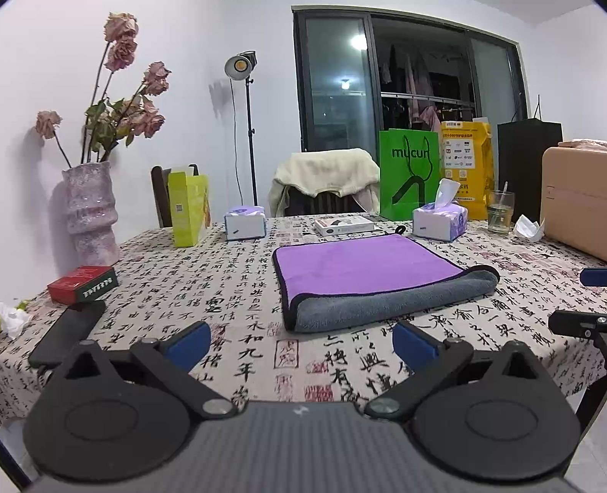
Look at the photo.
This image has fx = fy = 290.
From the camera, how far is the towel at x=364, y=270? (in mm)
437
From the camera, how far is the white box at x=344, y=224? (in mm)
682
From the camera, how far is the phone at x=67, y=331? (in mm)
263
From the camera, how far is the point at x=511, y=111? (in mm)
2074
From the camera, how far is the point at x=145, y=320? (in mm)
321
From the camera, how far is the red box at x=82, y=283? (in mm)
357
